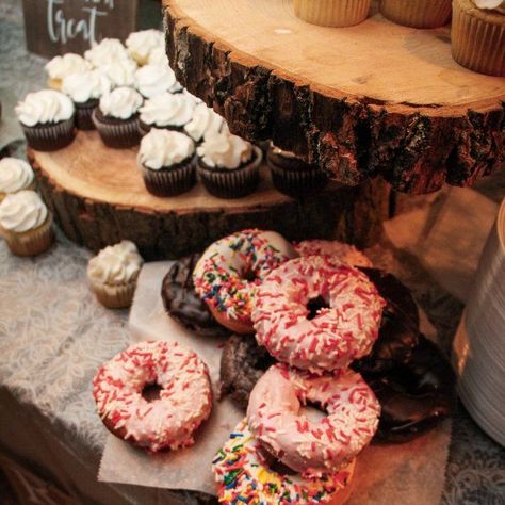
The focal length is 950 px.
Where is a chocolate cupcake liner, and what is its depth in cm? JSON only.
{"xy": [232, 179], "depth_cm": 85.9}
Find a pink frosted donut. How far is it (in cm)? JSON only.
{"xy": [306, 432], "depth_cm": 69.0}
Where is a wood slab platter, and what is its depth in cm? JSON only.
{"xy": [194, 215], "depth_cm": 87.4}
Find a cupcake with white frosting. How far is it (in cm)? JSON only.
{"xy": [228, 165], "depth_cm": 85.6}
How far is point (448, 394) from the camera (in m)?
0.759
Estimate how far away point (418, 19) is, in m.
0.699
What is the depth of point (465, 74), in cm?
65.4
